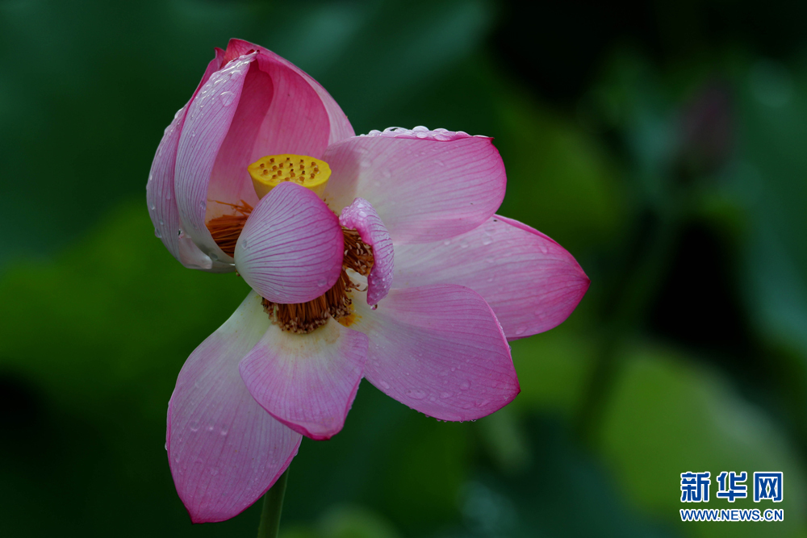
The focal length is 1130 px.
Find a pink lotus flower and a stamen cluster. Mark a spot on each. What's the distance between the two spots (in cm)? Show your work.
Pink lotus flower: pixel (334, 272), depth ≈ 37.8 cm
Stamen cluster: pixel (312, 307), depth ≈ 41.4 cm
Difference across the image ≈ 1.7 cm
Depth difference = 41.4 − 37.8 = 3.6 cm
Distance = √(difference across the image² + depth difference²) = √(1.7² + 3.6²) = 4.0 cm
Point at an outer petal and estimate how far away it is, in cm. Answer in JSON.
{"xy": [223, 426], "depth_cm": 39.6}
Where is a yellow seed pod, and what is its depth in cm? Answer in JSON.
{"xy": [289, 173], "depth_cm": 40.9}
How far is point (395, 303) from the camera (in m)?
0.422
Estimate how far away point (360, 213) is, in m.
0.384
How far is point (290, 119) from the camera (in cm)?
42.5
